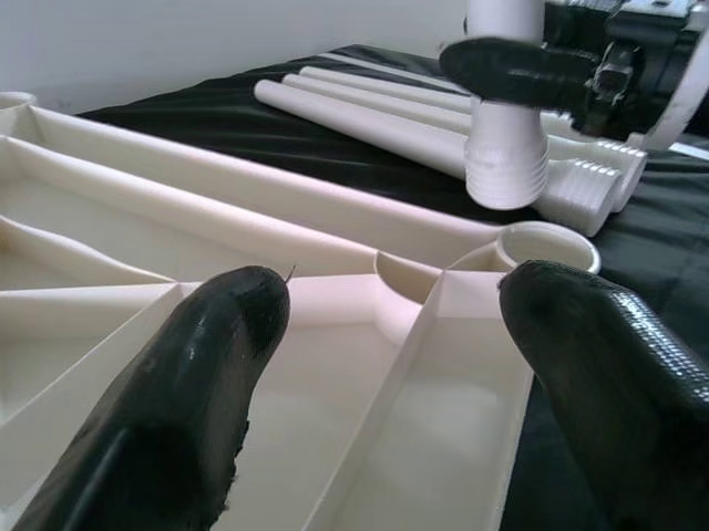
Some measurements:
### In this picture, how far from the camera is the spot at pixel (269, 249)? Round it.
approx. 0.27m

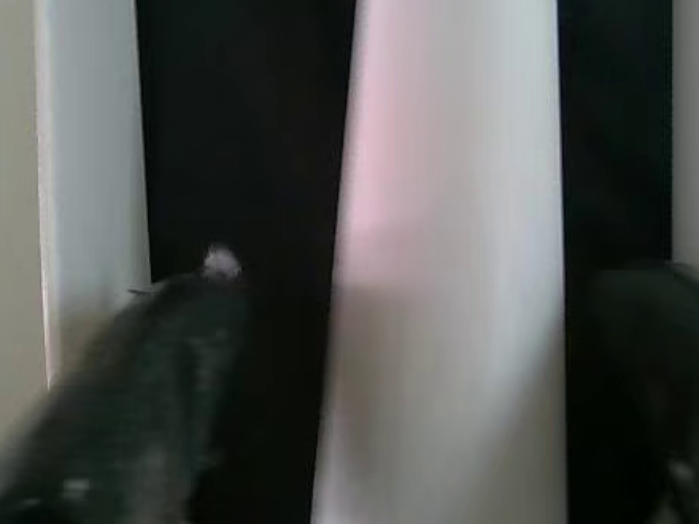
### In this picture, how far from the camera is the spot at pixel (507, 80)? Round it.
approx. 0.09m

